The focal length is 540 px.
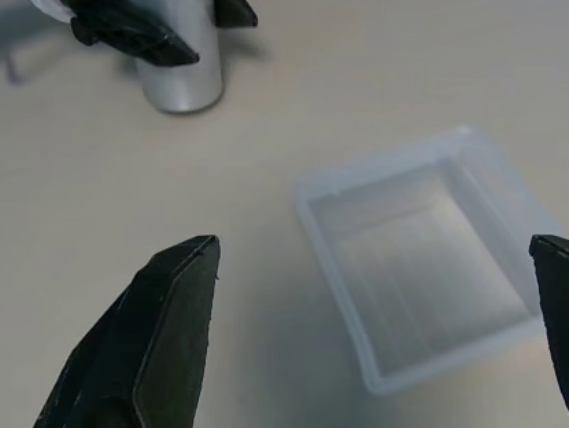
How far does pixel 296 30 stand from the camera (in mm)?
431

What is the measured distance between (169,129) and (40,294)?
13.6cm

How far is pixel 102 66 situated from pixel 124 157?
0.114 metres

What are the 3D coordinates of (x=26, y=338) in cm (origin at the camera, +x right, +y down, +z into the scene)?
(-12.7, 6.2, 27.5)

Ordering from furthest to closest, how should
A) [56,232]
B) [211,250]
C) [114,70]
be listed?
[114,70]
[56,232]
[211,250]

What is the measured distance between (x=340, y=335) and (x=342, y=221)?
6.9cm

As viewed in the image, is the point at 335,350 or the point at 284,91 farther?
the point at 284,91

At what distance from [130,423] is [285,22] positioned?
0.407 meters

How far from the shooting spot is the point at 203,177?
1.102 feet

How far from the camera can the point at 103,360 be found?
83mm

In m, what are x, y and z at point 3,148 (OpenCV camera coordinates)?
(-0.188, -0.043, 0.378)

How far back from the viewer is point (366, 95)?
36.9 cm

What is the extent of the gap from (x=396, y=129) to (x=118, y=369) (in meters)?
0.290

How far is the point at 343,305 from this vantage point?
0.264 meters

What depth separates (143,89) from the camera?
14.99 inches

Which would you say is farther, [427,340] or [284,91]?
[284,91]

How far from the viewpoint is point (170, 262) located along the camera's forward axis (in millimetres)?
107

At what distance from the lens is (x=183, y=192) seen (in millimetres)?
330

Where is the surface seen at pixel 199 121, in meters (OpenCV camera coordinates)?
(-0.057, -0.062, 0.372)

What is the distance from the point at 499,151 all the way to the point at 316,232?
12.4cm

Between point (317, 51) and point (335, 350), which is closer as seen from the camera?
point (335, 350)

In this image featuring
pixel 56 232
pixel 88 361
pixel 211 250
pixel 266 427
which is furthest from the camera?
pixel 56 232

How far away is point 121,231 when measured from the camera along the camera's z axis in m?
0.316
